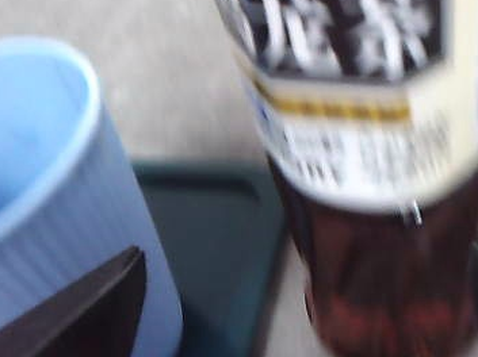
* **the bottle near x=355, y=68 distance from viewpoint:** 10.1 centimeters.
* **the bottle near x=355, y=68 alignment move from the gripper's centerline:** 0.7 centimeters right / 4.4 centimeters up.
